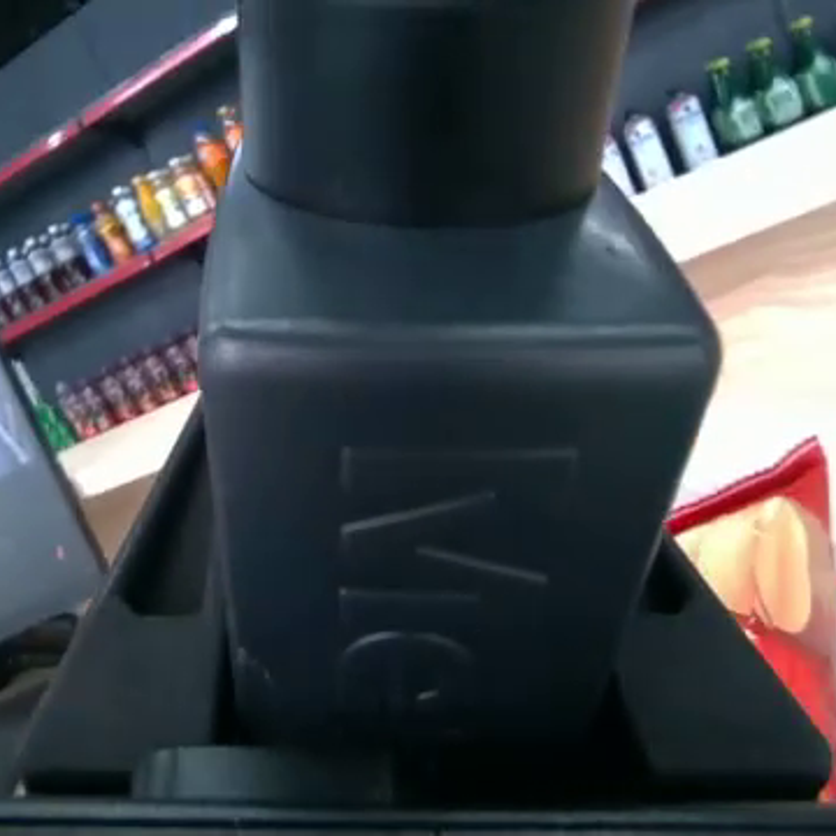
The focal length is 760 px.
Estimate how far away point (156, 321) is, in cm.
193.8
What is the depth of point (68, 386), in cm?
194.9
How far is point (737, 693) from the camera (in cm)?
7.1
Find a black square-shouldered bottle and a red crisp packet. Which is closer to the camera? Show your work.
Black square-shouldered bottle: at (458, 328), depth ~ 4.9 cm
Red crisp packet: at (753, 532), depth ~ 20.5 cm
Compare the depths: 4.9 < 20.5
Answer: black square-shouldered bottle
